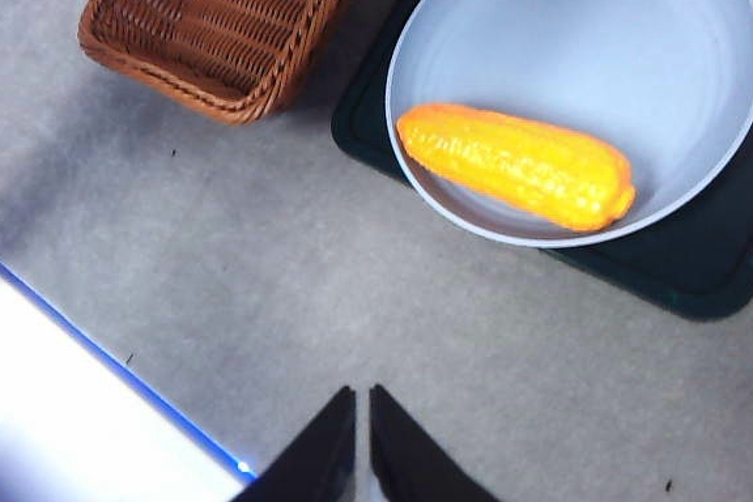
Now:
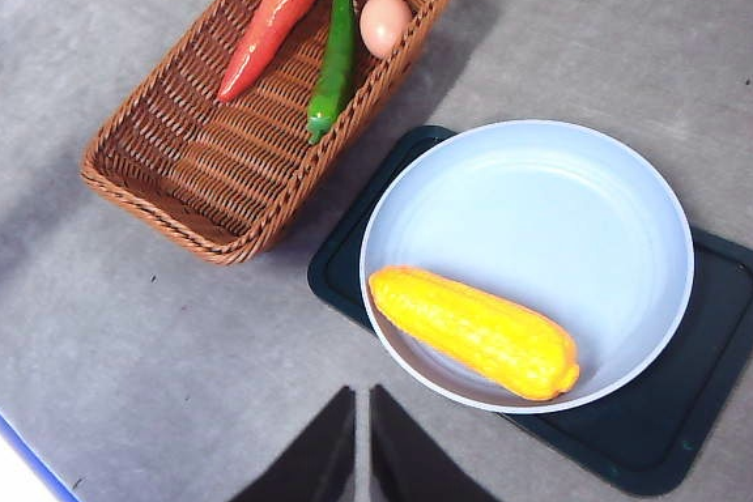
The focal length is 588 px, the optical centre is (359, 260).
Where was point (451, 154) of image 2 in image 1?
out of view
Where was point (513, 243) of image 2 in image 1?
[555, 65]
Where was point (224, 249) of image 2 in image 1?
[237, 105]
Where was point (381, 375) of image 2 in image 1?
[417, 227]
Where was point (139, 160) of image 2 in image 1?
[138, 25]
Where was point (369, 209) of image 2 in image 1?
[390, 45]
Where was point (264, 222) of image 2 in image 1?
[277, 71]
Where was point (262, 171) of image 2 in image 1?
[270, 20]
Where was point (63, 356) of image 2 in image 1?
[97, 239]
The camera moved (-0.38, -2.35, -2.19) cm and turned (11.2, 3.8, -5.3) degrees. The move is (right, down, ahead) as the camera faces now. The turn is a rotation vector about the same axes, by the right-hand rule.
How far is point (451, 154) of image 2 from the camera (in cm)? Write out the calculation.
In image 1: out of view, so can't triangulate
Depth ≈ 41.8 cm
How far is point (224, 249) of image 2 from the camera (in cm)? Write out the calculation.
In image 1: (237, 105)
Lens distortion: small
Corrected for the turn = (237, 105) rotated by (-11.2, -3.8, 5.3) degrees = (210, 210)
Disparity in y = 210 − 249 = -39 px
Pixels from centre = 210 − 260 = -50 px
Depth = (focal length × move down − pixels from centre × move ahead) ÷ disparity = (588 × (-2.35) − (-50) × (-2.19)) ÷ (-39) = (-1381.8 − 109.5) ÷ (-39) = -1491.3 ÷ (-39) = 38.2 cm
